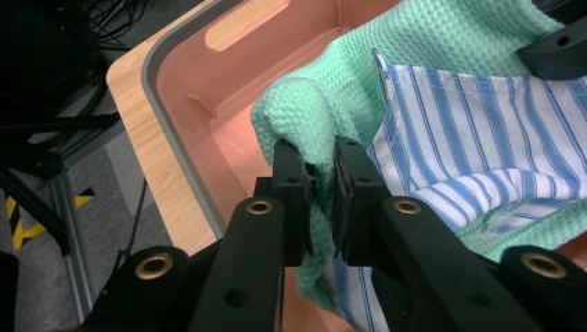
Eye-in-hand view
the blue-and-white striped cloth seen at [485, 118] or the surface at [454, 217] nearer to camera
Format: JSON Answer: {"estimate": "surface at [454, 217]"}
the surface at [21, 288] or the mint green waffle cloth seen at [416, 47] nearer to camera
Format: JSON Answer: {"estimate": "mint green waffle cloth seen at [416, 47]"}
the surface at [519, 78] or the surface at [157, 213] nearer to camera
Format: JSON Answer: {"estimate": "surface at [519, 78]"}
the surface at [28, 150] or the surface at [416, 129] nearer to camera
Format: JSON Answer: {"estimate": "surface at [416, 129]"}
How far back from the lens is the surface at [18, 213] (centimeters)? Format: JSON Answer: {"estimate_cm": 118.6}
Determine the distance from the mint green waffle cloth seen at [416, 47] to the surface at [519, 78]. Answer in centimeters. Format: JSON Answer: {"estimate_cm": 3.9}
